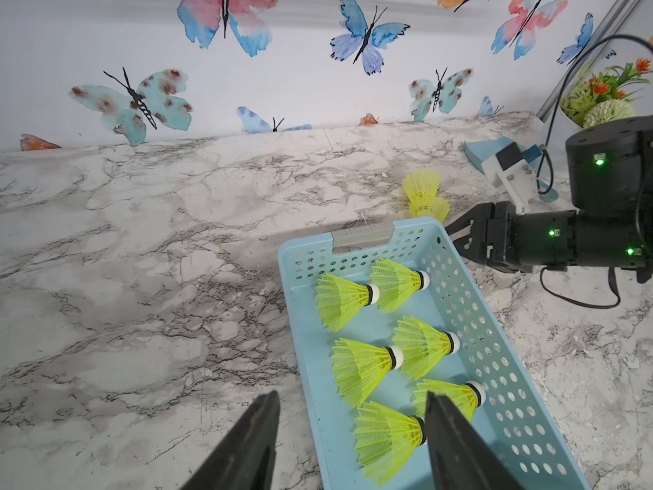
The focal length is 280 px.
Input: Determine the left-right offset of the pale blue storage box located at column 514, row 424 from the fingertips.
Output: 6.7 inches to the right
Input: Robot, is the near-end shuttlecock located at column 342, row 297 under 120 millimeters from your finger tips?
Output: no
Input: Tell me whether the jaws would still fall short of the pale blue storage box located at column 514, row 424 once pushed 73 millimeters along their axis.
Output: yes
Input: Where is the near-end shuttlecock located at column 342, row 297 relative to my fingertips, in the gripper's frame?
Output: 0.3 inches to the left, 3.9 inches down, 7.7 inches forward
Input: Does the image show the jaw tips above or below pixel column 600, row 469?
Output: above
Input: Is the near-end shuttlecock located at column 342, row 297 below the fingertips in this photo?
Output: no
